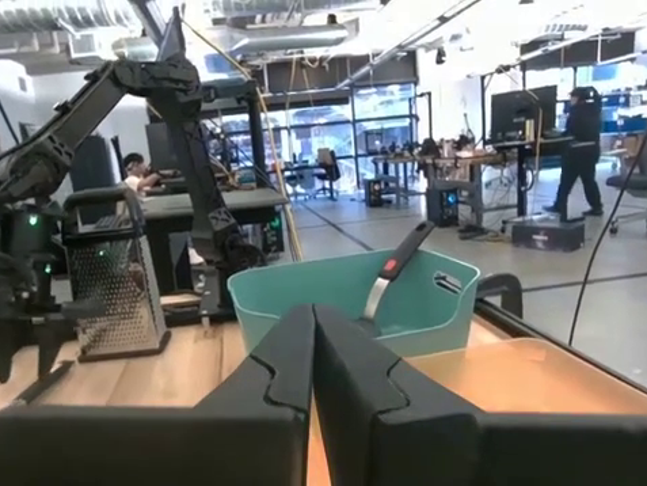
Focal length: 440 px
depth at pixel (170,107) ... 64.0 cm
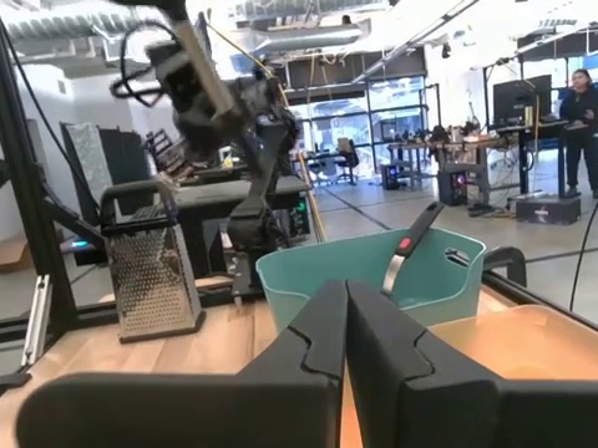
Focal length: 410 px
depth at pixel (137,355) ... 60.1 cm
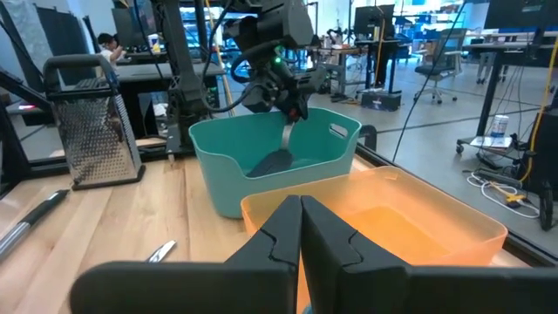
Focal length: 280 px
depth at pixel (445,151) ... 270.4 cm
